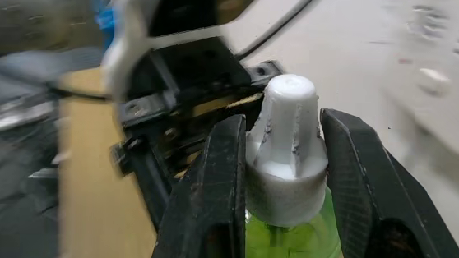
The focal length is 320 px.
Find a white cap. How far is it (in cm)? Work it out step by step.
Location: (286, 159)
Edges: (286, 75), (286, 226)
Size in pixels = 226 − 75 = 151 px
True size ≈ 4.3 cm
Depth = focal length × true size / size in pixels = 320 × 4.3 / 151 = 9.1 cm
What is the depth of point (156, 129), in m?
0.127
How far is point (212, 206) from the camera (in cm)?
6.2
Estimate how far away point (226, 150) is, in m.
0.077
